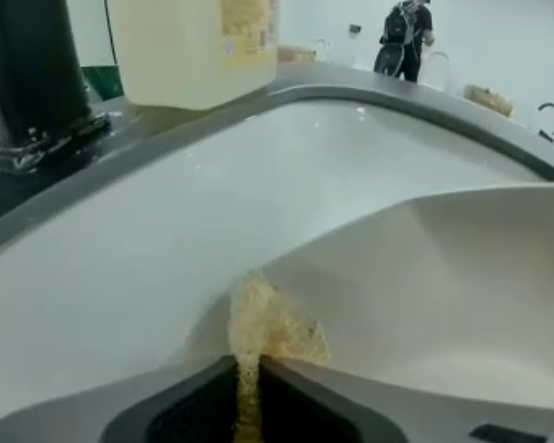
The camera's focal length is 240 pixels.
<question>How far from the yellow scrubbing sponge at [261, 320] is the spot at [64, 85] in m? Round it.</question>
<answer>0.14 metres</answer>
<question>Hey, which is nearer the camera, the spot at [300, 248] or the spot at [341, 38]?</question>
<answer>the spot at [300, 248]</answer>
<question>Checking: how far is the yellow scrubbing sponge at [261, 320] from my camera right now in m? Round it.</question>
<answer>0.11 metres</answer>
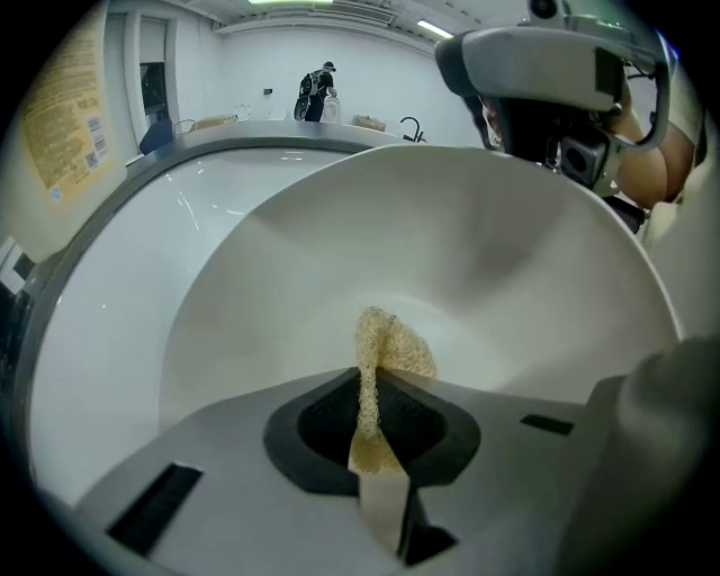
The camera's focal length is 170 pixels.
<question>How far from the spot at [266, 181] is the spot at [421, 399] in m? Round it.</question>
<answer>0.22 metres</answer>
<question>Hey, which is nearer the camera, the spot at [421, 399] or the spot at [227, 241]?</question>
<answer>the spot at [421, 399]</answer>
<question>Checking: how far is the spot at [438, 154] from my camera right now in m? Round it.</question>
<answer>0.08 metres</answer>
